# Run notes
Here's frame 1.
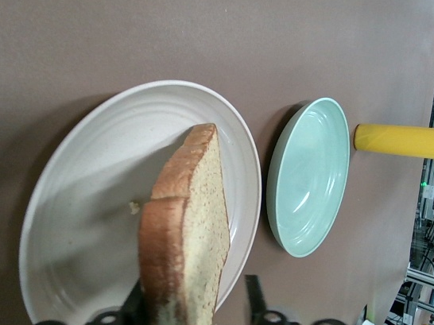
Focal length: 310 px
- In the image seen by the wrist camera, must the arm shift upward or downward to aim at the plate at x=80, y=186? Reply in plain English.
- Looks like up.
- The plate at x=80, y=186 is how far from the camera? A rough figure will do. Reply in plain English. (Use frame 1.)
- I'd say 7 inches.
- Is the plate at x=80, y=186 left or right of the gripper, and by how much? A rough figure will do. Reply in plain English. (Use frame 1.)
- Probably 3 inches to the left.
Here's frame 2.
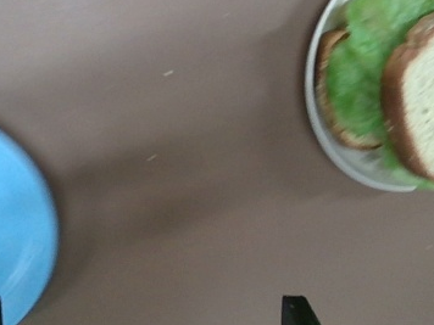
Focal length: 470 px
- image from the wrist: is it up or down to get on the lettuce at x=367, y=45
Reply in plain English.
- That's a move up.
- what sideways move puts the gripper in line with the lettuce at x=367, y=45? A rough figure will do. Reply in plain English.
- Something like 6 inches to the right.
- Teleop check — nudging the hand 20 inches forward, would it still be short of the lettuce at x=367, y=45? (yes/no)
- no
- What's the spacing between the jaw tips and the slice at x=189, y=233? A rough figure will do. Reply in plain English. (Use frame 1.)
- It measures 2 inches.
